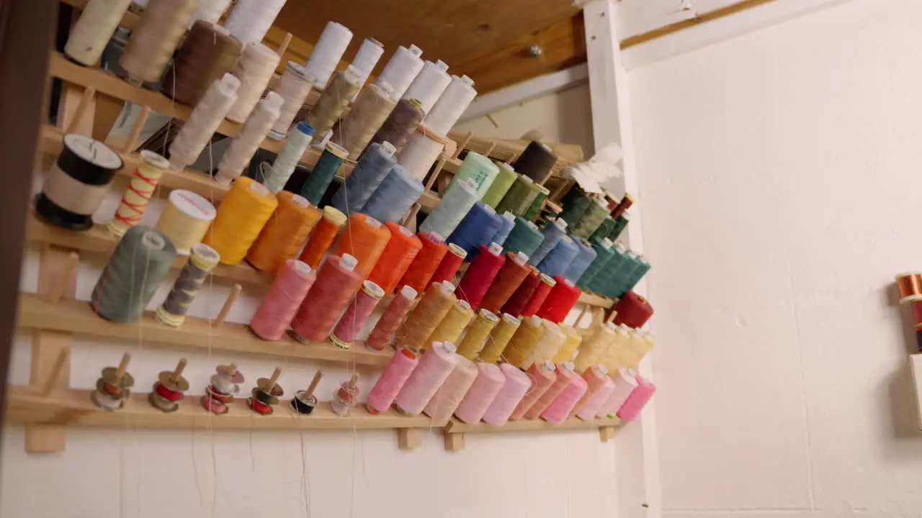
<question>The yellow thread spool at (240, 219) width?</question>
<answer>0.032 metres</answer>
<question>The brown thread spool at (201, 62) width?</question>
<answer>0.032 metres</answer>
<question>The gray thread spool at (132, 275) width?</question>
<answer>0.033 metres</answer>
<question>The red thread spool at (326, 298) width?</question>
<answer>0.026 metres</answer>
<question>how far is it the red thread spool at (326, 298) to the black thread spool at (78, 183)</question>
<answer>0.179 metres</answer>
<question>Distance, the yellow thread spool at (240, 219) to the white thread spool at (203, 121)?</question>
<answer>0.067 metres</answer>
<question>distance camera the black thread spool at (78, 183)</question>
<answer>0.567 metres</answer>
